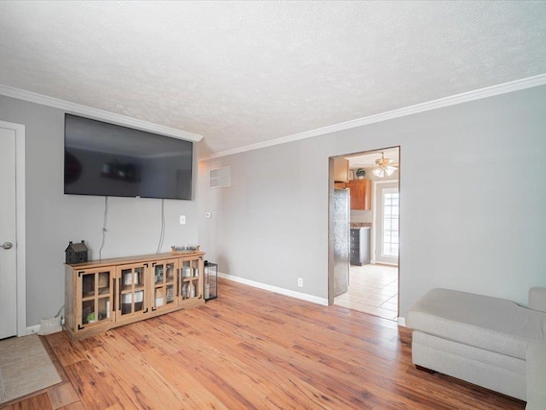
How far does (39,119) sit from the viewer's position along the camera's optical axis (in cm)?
299

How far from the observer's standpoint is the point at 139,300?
328 cm

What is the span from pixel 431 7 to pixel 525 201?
2016 millimetres

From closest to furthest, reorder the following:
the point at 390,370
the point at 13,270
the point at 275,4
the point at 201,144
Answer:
the point at 275,4, the point at 390,370, the point at 13,270, the point at 201,144

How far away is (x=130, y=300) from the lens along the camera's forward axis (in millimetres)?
3194

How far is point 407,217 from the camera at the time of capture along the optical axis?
10.2 feet

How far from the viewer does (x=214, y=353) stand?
2.54 m

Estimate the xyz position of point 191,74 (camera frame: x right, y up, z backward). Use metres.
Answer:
(-0.72, 1.16, -2.40)

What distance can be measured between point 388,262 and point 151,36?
696cm

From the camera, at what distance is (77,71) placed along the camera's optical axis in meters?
2.40

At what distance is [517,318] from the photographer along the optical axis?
79.0 inches

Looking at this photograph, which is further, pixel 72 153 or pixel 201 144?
pixel 201 144

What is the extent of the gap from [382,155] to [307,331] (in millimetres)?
4129

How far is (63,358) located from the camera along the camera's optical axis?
8.11 ft

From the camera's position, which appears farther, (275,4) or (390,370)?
(390,370)

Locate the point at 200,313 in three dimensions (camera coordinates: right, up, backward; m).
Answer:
(-0.96, -1.43, -3.55)

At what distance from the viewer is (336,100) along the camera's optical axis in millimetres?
2890

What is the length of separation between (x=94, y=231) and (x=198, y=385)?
7.47 feet

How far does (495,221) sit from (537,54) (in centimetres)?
145

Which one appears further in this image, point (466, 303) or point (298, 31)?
point (466, 303)

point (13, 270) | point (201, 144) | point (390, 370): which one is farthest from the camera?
point (201, 144)

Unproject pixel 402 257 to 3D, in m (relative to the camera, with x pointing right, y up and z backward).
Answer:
(1.54, -0.63, -3.12)

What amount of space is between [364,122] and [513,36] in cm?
174
